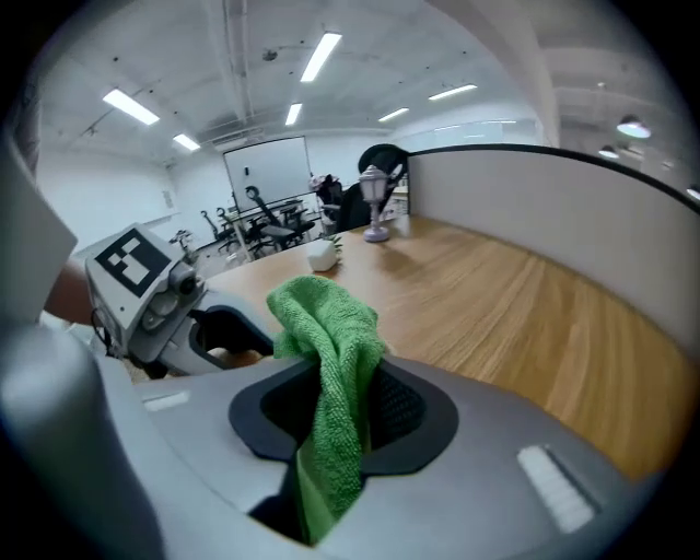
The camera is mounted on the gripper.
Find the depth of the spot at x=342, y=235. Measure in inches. 20.8 in
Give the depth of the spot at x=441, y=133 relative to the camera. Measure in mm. 3828 mm
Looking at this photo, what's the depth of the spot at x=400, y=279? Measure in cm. 28.3 cm
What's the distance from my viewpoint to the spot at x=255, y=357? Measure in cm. 18.4 cm
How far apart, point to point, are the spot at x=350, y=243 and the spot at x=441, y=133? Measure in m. 6.226 m
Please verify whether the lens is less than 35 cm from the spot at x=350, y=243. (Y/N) N
